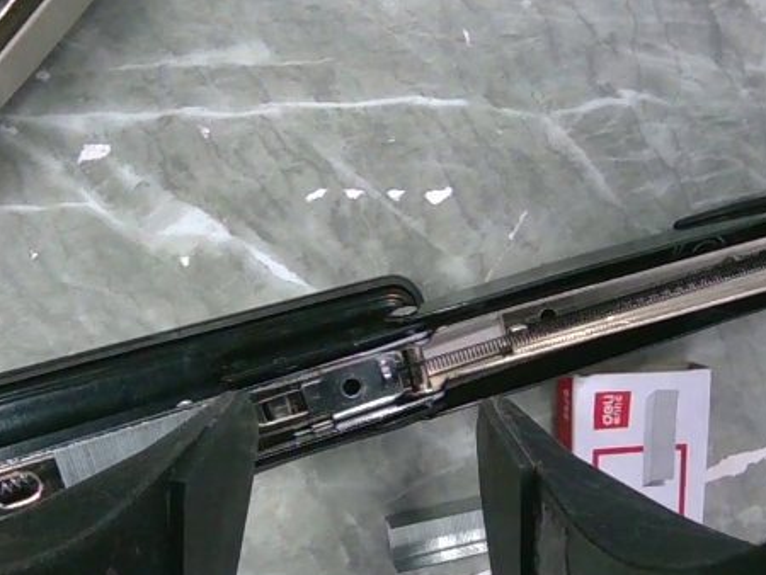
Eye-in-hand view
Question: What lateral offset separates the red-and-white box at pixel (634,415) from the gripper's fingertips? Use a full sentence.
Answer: For the fingers to line up with the red-and-white box, the hand should shift 2.7 inches right.

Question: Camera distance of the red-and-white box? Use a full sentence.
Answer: The distance from the camera to the red-and-white box is 7.5 inches.

